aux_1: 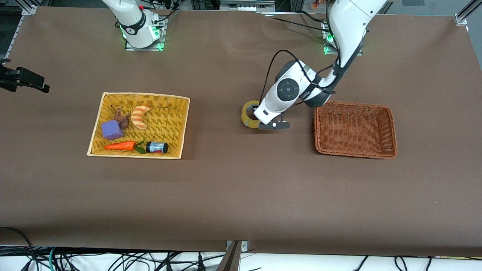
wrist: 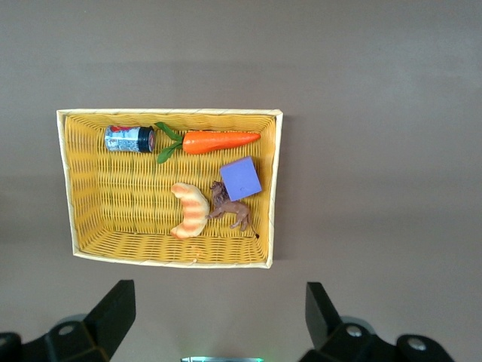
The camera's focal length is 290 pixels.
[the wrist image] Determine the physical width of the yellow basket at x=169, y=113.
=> 386 millimeters
